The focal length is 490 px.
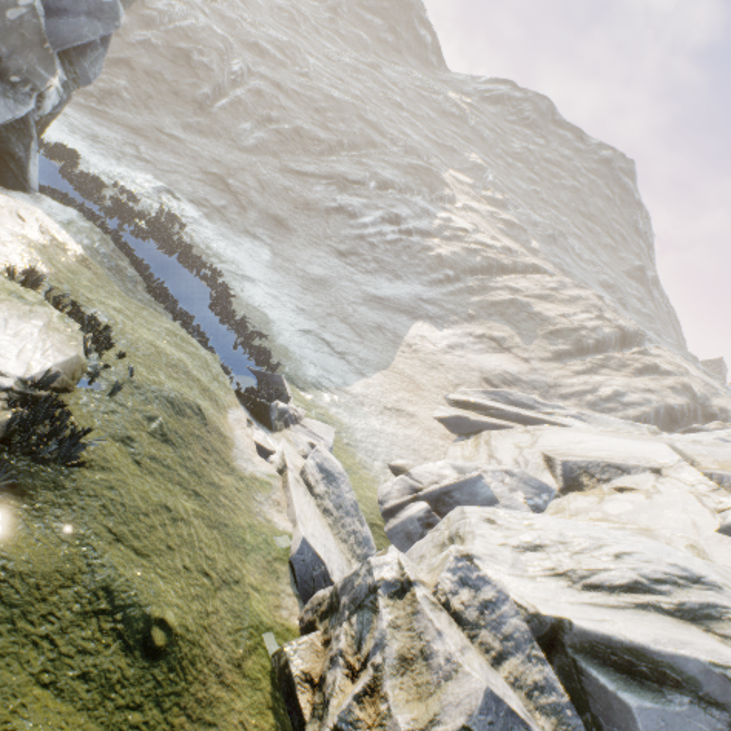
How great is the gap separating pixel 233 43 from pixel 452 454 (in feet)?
130

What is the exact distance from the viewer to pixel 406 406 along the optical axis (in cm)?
1983

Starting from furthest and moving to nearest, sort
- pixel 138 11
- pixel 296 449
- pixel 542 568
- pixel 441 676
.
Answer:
pixel 138 11
pixel 296 449
pixel 542 568
pixel 441 676

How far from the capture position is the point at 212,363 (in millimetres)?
11231

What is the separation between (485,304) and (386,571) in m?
29.0

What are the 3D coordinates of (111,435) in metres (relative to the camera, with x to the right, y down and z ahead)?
(-3.33, 0.90, 6.33)

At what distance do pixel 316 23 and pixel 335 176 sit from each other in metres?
56.9

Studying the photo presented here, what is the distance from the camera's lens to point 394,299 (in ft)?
94.1

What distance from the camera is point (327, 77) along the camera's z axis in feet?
175

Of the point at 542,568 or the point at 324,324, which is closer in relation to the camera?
the point at 542,568

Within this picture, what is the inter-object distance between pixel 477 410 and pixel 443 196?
31722mm

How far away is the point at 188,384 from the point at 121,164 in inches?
676

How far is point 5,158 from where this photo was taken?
430 inches

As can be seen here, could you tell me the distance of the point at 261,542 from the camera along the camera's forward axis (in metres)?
7.75

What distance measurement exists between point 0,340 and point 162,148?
79.4ft

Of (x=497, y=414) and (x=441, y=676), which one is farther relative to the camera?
(x=497, y=414)

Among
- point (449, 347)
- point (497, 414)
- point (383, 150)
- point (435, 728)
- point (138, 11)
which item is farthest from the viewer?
point (383, 150)

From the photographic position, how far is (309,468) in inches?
427

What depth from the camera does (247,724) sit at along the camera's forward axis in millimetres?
5329

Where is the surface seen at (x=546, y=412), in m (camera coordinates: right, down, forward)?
(8.25, 2.06, 23.47)

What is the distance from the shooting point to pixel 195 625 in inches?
214

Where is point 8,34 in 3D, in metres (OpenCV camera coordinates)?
(-6.98, -6.48, 8.77)

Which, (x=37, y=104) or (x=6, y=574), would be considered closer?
(x=6, y=574)
